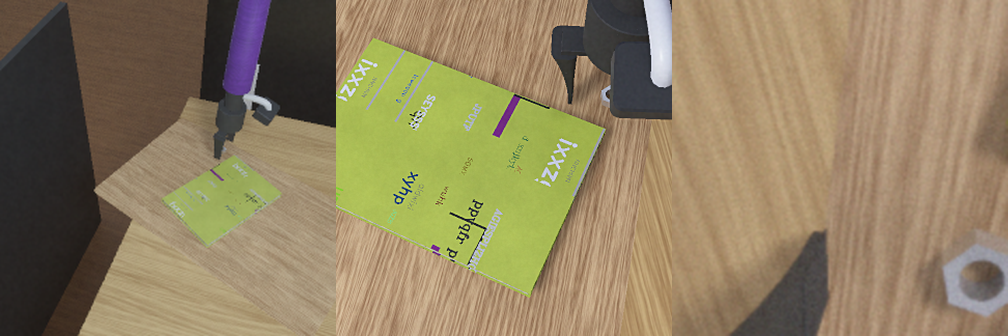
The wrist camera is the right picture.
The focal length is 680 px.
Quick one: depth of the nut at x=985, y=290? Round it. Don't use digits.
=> Sixteen centimetres.
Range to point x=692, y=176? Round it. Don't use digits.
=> Sixteen centimetres.
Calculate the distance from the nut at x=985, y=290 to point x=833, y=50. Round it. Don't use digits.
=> Six centimetres.
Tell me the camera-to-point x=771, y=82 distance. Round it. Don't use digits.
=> Fifteen centimetres.
